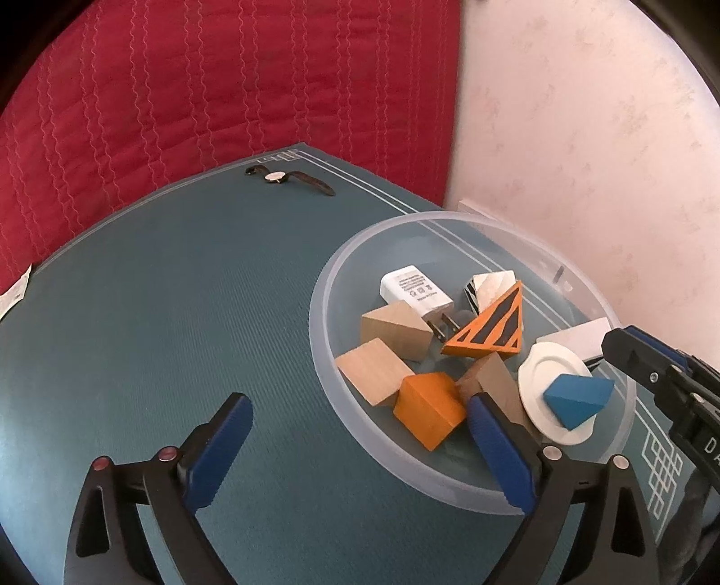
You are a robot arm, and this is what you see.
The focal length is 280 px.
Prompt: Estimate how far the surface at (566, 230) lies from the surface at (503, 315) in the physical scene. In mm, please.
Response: 658 mm

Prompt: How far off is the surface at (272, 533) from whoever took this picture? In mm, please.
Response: 97 mm

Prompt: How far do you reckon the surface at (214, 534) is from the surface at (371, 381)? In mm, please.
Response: 114 mm

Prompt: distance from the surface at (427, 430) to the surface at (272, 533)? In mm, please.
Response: 89 mm

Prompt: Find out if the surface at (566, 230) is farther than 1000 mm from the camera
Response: No

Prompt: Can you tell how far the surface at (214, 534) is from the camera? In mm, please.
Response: 91 mm

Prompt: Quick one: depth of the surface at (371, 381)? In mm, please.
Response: 121 mm

